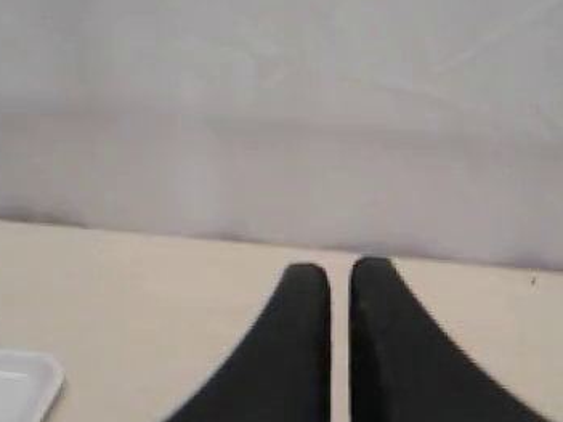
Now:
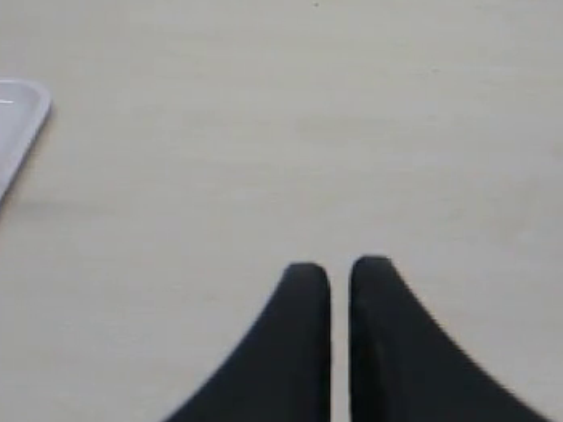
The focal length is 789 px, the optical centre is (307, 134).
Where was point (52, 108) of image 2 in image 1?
[64, 384]
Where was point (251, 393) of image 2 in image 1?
on the gripper
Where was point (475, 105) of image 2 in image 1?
hidden
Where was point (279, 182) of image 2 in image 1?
out of view
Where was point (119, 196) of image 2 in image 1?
out of view
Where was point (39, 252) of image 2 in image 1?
out of view
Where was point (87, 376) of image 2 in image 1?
out of view
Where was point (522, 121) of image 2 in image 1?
hidden
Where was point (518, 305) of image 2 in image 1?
out of view
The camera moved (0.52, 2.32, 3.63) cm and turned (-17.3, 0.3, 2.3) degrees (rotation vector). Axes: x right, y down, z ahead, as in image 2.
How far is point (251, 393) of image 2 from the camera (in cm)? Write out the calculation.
In image 1: it moves with the camera, so can't triangulate
Depth ~ 7.8 cm
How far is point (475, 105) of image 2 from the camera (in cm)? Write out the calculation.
In image 1: hidden, so can't triangulate
Depth ~ 51.6 cm
